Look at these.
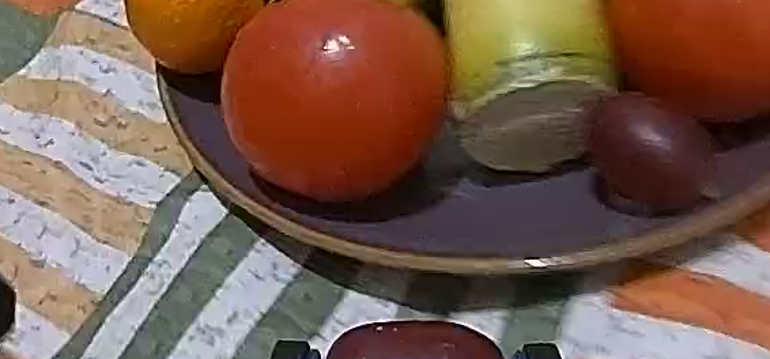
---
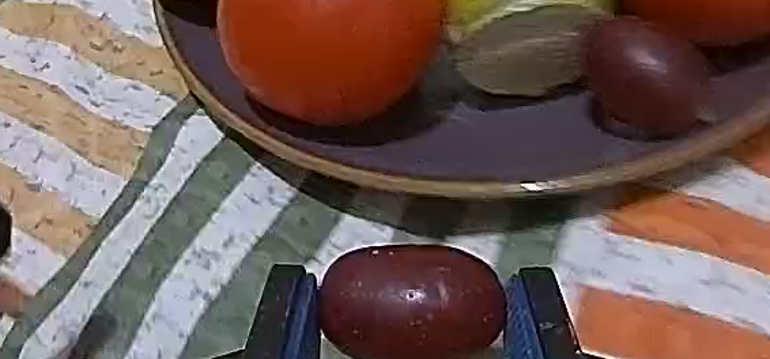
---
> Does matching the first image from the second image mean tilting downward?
No
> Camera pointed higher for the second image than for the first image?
No
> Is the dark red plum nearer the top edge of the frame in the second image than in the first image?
Yes
